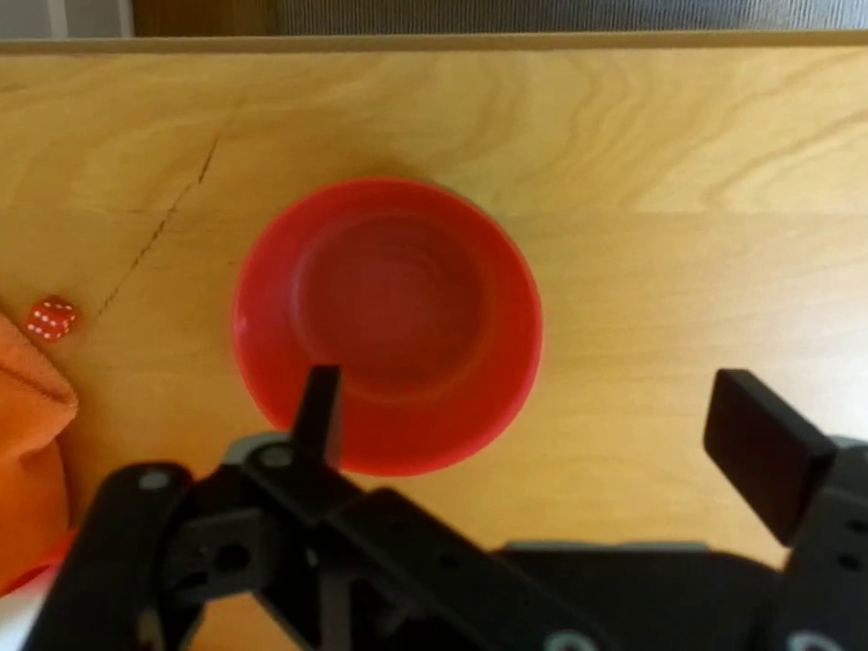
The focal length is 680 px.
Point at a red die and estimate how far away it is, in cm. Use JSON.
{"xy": [52, 318], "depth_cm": 31.2}
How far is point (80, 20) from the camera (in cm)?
95.1
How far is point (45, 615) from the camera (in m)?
0.08
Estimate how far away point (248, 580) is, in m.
0.12
